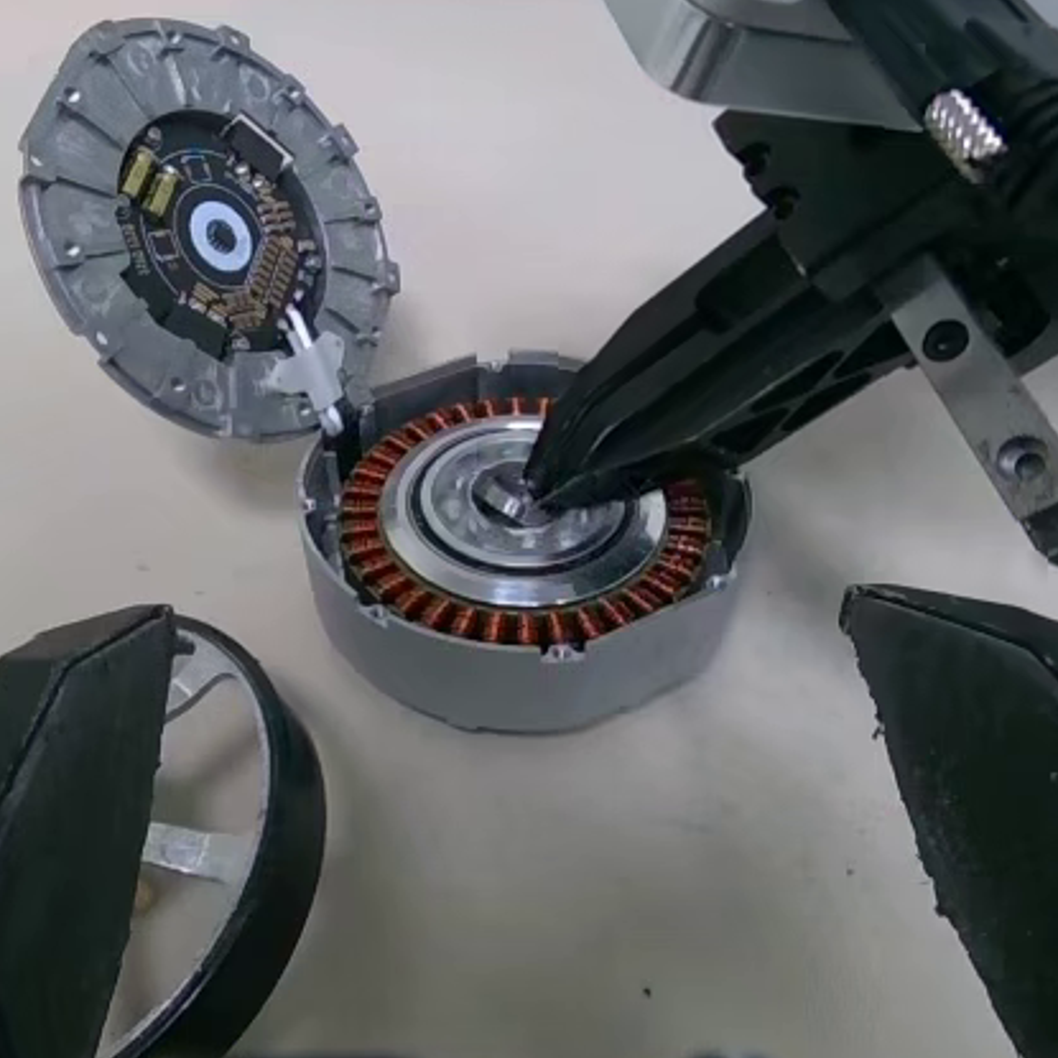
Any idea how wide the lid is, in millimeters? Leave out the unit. 88
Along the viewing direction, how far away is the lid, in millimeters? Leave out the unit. 210
